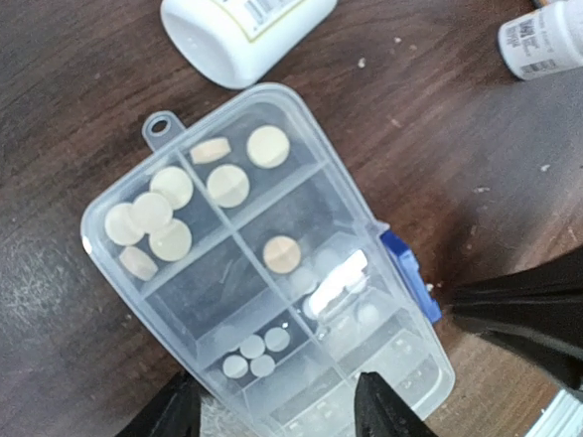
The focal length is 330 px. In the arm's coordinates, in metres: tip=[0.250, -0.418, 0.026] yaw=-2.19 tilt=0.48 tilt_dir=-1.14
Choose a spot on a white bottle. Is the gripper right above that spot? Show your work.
White bottle: pixel (245, 13)
Going straight down, the gripper lands at: (270, 375)
Error right in the picture ~ -0.014 m
Error up in the picture ~ 0.099 m
Picture right, in the arm's axes = (cos(yaw), sin(yaw)) = (cos(-2.19), sin(-2.19)) = (-0.580, -0.814)
Picture up, in the arm's axes = (-sin(yaw), cos(yaw)) = (0.814, -0.580)
Move = error right * picture right + error up * picture up = -0.014 * (-0.580, -0.814) + 0.099 * (0.814, -0.580) = (0.089, -0.046) m
New position = tip + move = (0.250, -0.418) + (0.089, -0.046) = (0.339, -0.464) m
Distance to move = sqrt(0.089**2 + (-0.046)**2) = 0.100 m
Lined up (within 0.02 m)? 0.100 >= 0.02, so no
